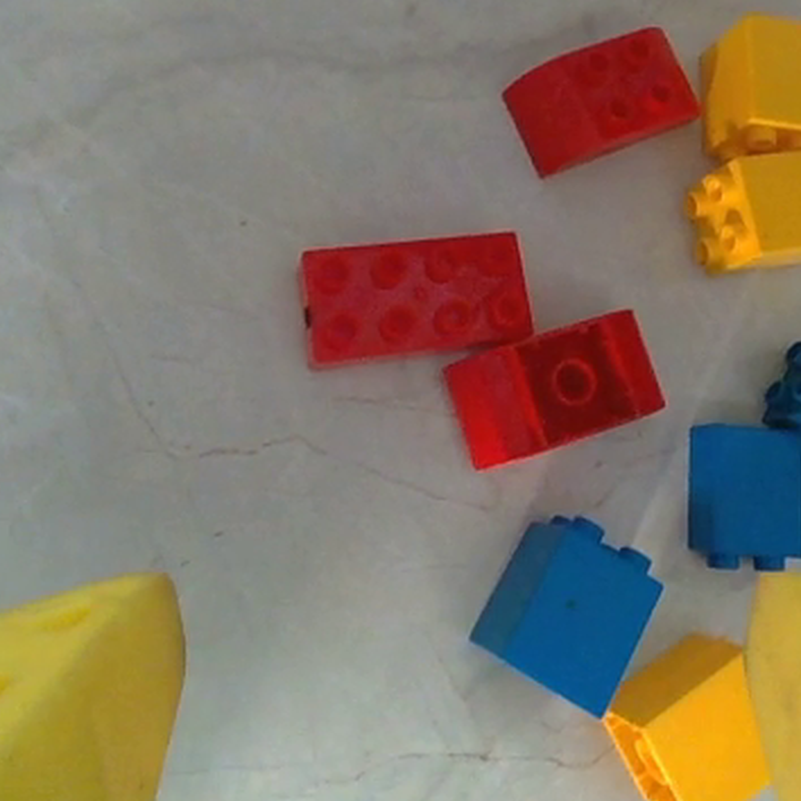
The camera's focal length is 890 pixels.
### Left or right of the claw is the blue cube located at (566, 609)?
From the hand's current position, the blue cube located at (566, 609) is to the right.

### you're the gripper. is the yellow cube located at (698, 736) less than 30 cm from your fingertips? (Y/N)
Y

### How far does the camera sit from the blue cube located at (566, 609)?
In camera coordinates, the blue cube located at (566, 609) has a depth of 23.0 cm.

